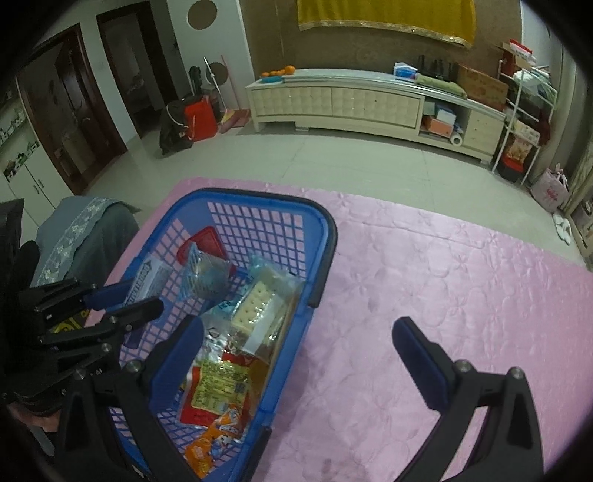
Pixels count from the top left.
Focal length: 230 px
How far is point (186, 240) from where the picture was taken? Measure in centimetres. About 23.5 cm.
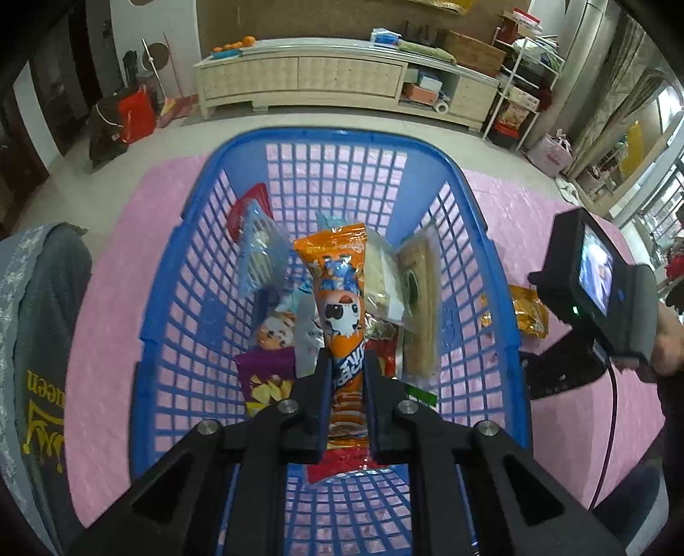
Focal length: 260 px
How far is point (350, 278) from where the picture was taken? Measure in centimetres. About 11.3 cm.
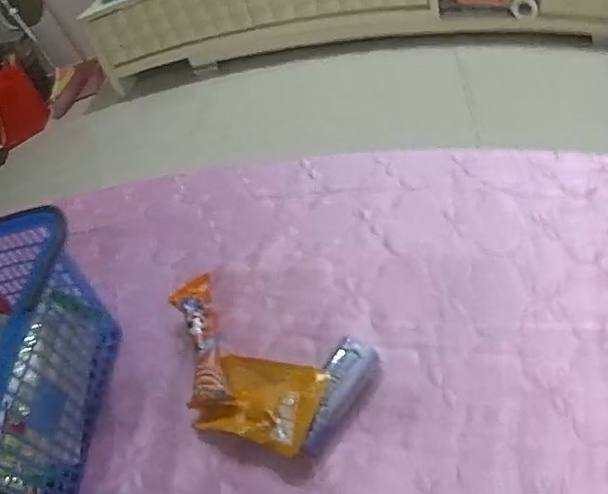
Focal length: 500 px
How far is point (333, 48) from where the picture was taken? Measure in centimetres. About 151.6 cm.
